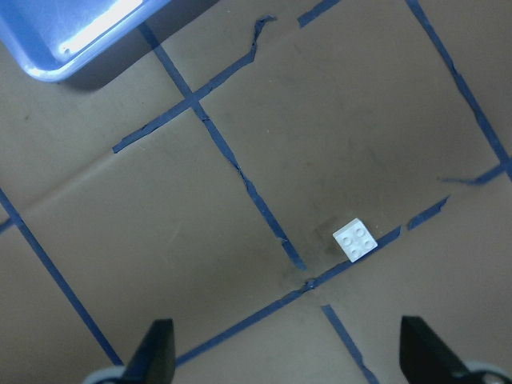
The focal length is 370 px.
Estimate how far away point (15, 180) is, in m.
0.406
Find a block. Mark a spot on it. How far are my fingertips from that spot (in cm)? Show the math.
Where the fingertips would meet: at (285, 328), depth ≈ 16.0 cm
Block: at (356, 238), depth ≈ 37.8 cm
Forward = object depth - fingertip depth = 37.8 - 16.0 = 21.8 cm
Right of the fingertips ≈ 8.7 cm
Down from the fingertips ≈ -1.0 cm
Total distance = √(forward² + right² + down²) = √(21.8² + 8.7² + (-1.0)²) = 23.5 cm
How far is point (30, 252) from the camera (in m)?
0.414
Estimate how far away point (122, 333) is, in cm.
42.0
